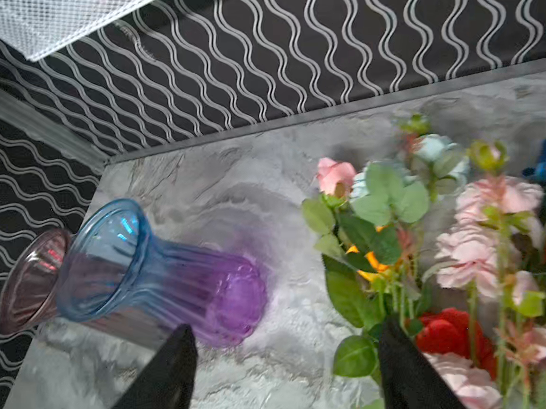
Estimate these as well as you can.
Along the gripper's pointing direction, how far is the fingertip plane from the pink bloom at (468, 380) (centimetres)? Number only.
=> 8.1
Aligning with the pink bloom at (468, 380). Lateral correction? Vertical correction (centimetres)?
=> right: 13.2 / down: 15.3
